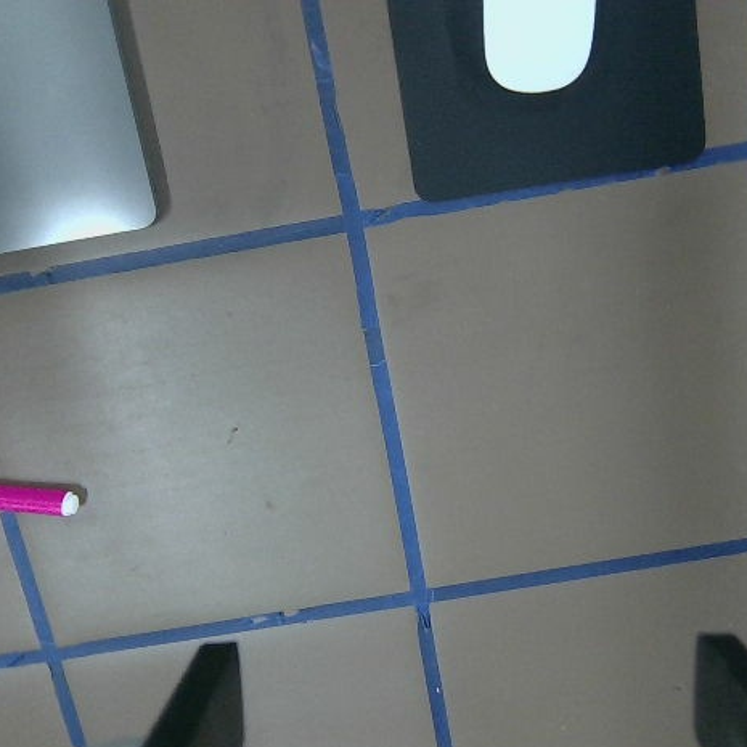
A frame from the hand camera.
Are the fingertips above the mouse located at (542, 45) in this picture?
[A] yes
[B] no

[B] no

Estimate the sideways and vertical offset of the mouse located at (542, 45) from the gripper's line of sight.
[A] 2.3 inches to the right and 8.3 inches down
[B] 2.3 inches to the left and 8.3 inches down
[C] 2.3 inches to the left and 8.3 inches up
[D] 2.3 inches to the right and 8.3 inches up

[D] 2.3 inches to the right and 8.3 inches up

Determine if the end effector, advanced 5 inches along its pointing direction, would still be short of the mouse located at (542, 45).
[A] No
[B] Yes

[B] Yes

